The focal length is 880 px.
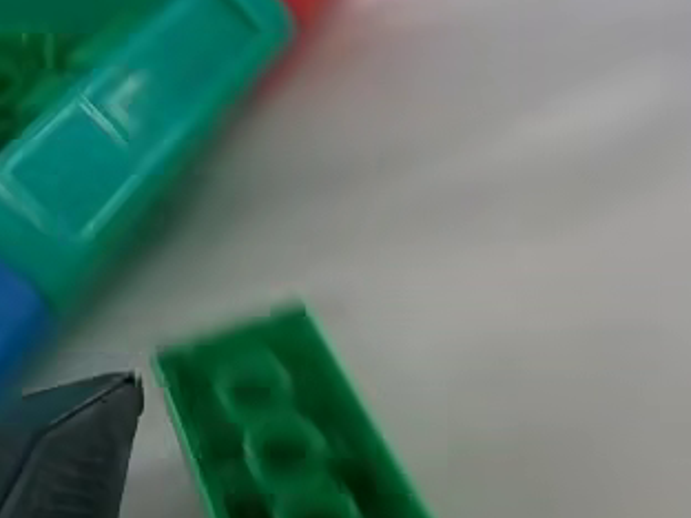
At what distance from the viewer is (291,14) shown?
0.25 metres

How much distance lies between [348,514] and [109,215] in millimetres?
91

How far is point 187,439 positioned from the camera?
0.15m

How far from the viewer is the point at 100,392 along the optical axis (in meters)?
0.09

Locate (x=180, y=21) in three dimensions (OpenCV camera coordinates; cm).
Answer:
(-4.1, -5.9, 22.7)

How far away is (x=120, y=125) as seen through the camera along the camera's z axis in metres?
0.20

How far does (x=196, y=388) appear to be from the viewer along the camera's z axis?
0.526 ft

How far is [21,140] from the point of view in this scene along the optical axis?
0.617ft

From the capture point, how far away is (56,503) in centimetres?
7.4

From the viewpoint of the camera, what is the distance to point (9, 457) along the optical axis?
0.235 ft

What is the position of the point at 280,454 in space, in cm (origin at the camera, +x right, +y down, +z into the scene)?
(-1.1, 3.3, 14.6)

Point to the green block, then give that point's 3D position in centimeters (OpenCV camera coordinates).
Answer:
(295, 472), at (-0.8, 3.6, 14.3)
